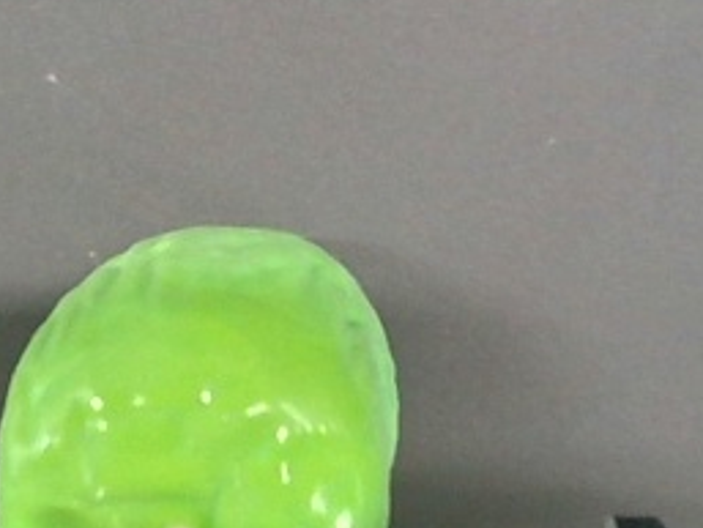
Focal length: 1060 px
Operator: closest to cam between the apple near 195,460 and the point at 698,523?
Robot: the apple near 195,460
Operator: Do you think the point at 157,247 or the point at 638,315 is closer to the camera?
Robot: the point at 157,247
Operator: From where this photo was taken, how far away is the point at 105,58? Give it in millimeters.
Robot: 203 mm
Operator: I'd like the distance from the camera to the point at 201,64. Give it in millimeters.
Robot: 204 mm
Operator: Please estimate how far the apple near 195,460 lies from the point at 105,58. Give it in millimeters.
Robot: 94 mm
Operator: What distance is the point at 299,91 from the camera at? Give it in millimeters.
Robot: 206 mm
